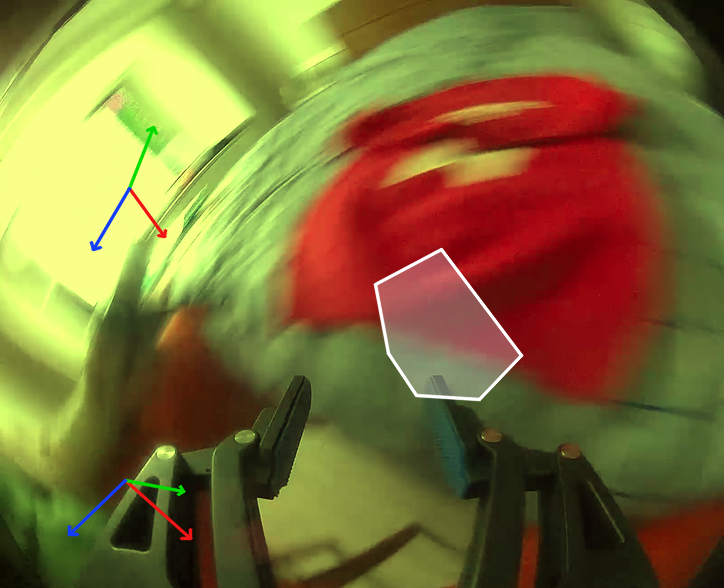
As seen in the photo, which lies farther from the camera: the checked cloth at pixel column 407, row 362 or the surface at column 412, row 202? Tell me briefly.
The surface at column 412, row 202 is further.
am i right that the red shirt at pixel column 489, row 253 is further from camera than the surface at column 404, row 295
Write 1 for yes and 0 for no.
0
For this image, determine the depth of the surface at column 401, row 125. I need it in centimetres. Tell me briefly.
Close to 33.5cm.
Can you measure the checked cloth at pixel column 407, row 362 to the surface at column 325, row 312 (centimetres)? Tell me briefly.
approx 9.6cm
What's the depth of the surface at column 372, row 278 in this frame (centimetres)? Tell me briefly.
The camera is 22.4cm from the surface at column 372, row 278.
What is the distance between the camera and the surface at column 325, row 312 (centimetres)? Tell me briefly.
That's 25.1cm.
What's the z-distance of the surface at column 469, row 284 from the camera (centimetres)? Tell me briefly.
Around 17.2cm.
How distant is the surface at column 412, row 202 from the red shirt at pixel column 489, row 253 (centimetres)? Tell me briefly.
It comes to 9.6cm.
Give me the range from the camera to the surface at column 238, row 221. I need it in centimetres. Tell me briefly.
Roughly 48.5cm.
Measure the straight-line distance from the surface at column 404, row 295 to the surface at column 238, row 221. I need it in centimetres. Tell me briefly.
Looks like 43.0cm.
